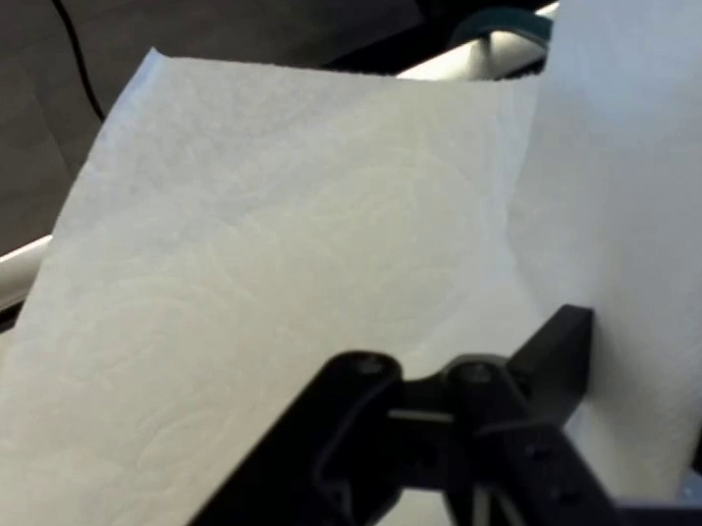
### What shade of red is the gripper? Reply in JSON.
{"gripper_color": "black", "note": "The gripper is black, not red."}

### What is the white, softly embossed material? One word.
Paper

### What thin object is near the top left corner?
A black cable

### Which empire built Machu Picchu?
The Inca Empire

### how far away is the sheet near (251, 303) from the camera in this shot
206mm

